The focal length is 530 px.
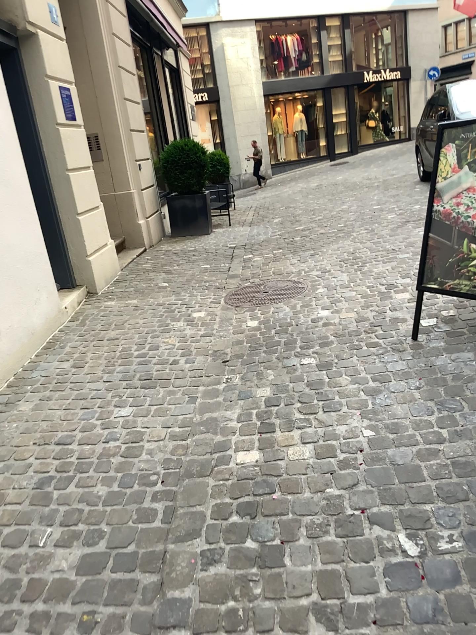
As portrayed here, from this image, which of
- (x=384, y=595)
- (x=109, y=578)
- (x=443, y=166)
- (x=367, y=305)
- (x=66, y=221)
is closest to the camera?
(x=384, y=595)

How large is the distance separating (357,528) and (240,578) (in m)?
0.42

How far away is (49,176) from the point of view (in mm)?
4391

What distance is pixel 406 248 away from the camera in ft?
15.3

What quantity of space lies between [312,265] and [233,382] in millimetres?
2123

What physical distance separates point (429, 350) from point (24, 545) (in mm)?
2072

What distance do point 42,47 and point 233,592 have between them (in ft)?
14.1

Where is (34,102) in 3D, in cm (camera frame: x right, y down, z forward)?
(-160, -166, 418)

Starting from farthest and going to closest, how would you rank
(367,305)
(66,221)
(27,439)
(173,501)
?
(66,221)
(367,305)
(27,439)
(173,501)

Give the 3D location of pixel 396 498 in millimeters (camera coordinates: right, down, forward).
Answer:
(562, 661, 1854)

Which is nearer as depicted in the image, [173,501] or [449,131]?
[173,501]

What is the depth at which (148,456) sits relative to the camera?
2326 millimetres

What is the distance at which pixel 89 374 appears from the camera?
3174 millimetres

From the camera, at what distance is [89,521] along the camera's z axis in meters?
2.00

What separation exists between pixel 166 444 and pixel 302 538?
0.84m

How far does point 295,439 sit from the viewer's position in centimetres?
227

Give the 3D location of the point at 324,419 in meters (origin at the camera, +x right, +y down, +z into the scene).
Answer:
(0.39, 0.49, 2.36)

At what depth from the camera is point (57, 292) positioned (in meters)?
4.37

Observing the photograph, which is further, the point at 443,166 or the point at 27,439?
the point at 443,166

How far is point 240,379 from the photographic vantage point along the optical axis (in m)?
2.88

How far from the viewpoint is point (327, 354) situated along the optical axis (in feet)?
9.68

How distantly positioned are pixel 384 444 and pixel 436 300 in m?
1.55

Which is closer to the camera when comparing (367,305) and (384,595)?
(384,595)
